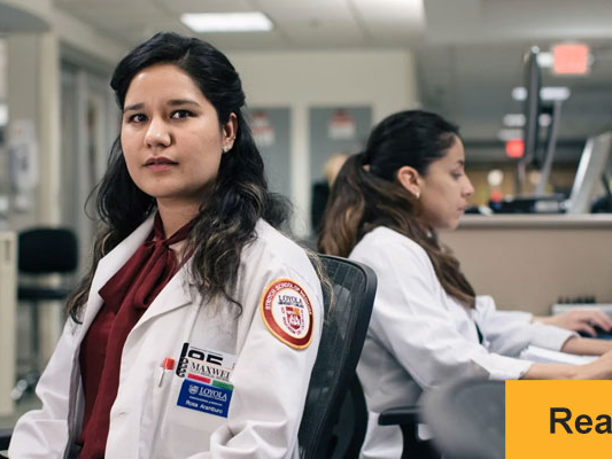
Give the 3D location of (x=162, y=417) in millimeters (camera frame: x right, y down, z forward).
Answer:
(-194, 253, 1128)

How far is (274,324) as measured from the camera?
1082 millimetres

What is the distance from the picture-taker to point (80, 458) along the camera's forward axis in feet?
4.00

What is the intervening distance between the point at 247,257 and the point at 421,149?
77 centimetres

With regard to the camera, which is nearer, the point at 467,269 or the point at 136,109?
the point at 136,109

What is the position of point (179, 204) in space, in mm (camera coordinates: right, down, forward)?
(-196, -38, 1294)

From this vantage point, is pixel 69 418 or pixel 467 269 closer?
pixel 69 418

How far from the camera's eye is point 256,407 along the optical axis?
41.5 inches

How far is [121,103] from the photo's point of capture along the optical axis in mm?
1352

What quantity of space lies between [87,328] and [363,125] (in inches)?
291

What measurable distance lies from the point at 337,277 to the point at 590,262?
67.7 inches

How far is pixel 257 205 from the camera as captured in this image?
128cm

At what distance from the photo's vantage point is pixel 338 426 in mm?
1560

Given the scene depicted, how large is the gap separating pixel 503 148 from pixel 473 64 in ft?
31.4

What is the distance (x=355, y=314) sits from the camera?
1.20 m

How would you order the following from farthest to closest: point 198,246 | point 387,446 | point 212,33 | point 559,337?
point 212,33, point 559,337, point 387,446, point 198,246

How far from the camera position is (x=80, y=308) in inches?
54.0

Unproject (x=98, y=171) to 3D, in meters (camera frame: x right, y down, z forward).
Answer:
(-1.97, -0.55, 7.91)

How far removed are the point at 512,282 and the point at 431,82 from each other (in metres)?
8.21

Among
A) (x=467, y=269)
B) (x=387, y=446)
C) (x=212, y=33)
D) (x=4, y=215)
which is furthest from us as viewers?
(x=212, y=33)

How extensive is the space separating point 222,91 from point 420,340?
2.04 ft

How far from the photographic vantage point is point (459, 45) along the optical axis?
8307mm

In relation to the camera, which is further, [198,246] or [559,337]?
[559,337]
